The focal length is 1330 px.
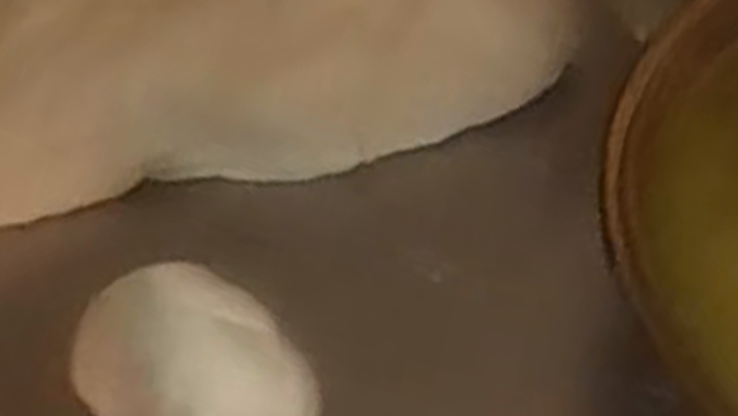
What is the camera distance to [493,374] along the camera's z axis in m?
0.48

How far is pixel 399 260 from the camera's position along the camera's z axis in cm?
50.5

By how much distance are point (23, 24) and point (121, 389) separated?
0.15 meters

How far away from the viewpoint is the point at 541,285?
0.49 metres

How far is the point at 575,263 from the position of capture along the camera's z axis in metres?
0.48

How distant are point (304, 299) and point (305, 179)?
0.163ft

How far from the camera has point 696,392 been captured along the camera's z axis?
45.4 centimetres

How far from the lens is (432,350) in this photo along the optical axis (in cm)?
49.0

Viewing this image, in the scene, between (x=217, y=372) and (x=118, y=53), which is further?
(x=118, y=53)

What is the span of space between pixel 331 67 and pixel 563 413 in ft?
0.51

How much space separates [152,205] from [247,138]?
1.83 inches

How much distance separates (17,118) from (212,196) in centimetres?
8.0

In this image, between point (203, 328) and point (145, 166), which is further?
point (145, 166)

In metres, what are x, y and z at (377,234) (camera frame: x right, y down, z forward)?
(0.003, 0.010, 0.512)

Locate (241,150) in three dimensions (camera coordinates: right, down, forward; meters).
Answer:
(-0.050, -0.022, 0.520)

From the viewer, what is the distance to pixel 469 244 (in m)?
0.50

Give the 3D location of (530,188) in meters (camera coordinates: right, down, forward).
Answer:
(0.061, -0.007, 0.501)

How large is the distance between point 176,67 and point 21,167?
0.07m

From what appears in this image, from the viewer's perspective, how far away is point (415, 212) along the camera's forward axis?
514 millimetres

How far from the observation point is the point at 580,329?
476 mm
